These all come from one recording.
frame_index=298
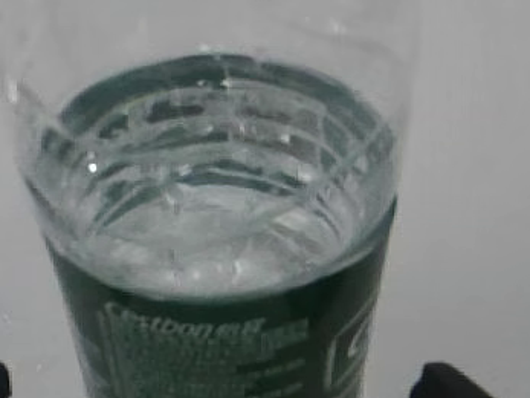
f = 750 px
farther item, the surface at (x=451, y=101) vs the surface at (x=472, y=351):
the surface at (x=451, y=101)
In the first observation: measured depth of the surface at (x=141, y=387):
119 millimetres
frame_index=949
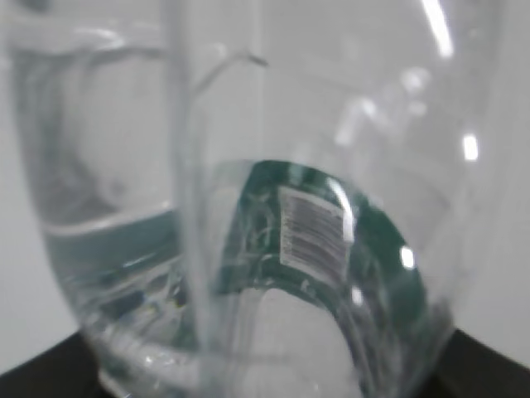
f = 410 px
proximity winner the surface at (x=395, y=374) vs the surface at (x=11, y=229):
the surface at (x=395, y=374)
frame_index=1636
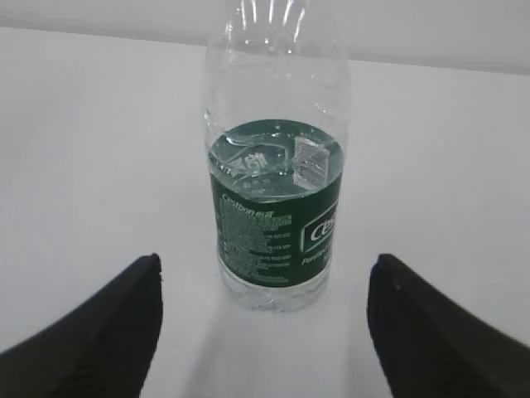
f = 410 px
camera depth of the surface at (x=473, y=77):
400 millimetres
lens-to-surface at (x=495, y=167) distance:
294 millimetres
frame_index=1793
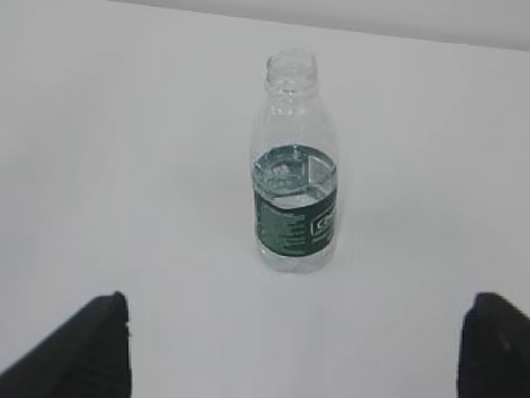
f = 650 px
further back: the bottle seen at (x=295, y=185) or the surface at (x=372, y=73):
the surface at (x=372, y=73)
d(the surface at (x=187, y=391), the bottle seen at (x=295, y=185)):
149 millimetres
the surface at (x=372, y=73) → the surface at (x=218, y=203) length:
216 millimetres
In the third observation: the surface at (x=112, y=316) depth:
87 millimetres
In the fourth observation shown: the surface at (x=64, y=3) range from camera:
726 millimetres
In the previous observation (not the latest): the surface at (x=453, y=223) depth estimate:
253 millimetres
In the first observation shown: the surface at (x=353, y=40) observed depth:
294 millimetres
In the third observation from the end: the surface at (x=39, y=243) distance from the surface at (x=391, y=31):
330 millimetres
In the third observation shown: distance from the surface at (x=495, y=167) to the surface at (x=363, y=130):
99 millimetres
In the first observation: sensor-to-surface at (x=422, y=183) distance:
237 millimetres
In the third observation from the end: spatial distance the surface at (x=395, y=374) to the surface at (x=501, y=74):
328 millimetres
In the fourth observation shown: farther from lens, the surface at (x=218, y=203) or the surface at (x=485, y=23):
the surface at (x=485, y=23)
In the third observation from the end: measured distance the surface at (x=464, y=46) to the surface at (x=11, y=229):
373 millimetres
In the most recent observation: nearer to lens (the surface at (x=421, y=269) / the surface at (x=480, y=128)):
the surface at (x=421, y=269)
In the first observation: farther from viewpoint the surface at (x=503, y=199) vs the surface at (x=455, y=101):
the surface at (x=455, y=101)
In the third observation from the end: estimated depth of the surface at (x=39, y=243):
318 millimetres
